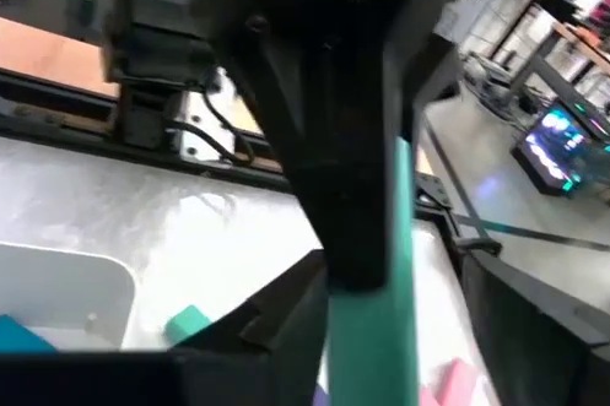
1. The green block located at (188, 321) left of the gripper? Reply YES or NO.
YES
2. The blue block located at (3, 337) left of the gripper? Reply YES or NO.
YES
3. As viewed from the wrist camera, by how much is the blue block located at (3, 337) above or below the gripper's line, in cm? Use signs: + is down.
9.8
4. How far forward must the end effector still travel before its fingertips draw level with the blue block located at (3, 337), in cm?
9.0
5. camera to the green block located at (188, 321) distance pls
In cm, please.
28.7
